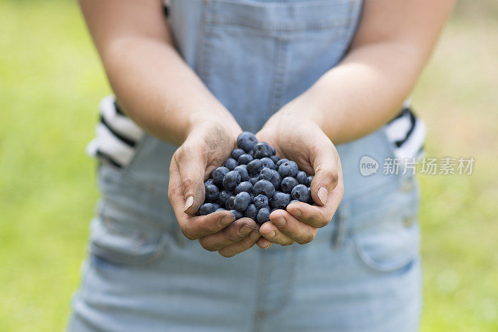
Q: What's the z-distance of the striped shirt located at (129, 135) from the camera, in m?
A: Maybe 0.968 meters.
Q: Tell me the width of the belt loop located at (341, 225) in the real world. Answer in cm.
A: 1.5 centimeters or so.
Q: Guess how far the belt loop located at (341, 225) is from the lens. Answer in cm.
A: Estimated at 94.1 centimeters.
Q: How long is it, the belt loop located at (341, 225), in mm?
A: Looks like 54 millimeters.
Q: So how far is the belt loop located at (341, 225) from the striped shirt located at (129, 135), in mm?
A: ~272 millimeters
